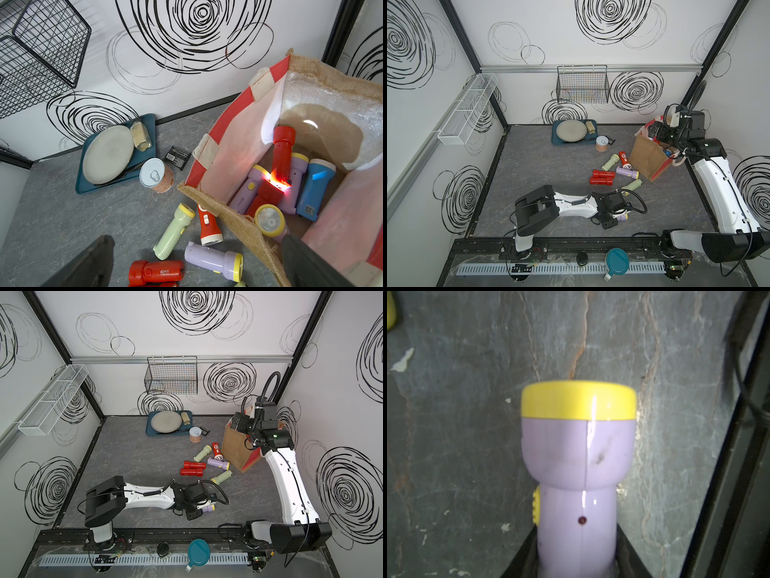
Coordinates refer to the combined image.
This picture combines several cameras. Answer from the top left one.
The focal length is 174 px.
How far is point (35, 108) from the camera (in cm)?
56.4
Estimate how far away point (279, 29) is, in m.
0.425
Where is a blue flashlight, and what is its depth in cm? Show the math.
Position in the image: (315, 188)
Edge pixels: (302, 216), (324, 160)
Size in the image = √((324 - 302)² + (216 - 160)²) = 60 px
Physical size ≈ 11.4 cm
Distance from the camera = focal length × physical size / size in the image = 174 × 11.4 / 60 = 33.1 cm
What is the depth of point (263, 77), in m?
0.258
